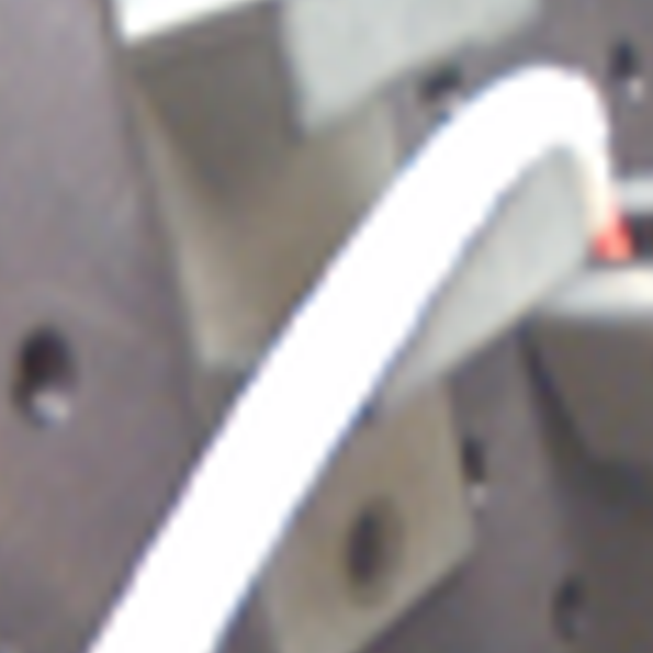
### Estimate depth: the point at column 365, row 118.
121 mm

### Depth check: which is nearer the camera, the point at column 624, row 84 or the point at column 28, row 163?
the point at column 28, row 163

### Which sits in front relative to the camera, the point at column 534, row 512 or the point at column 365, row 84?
the point at column 365, row 84

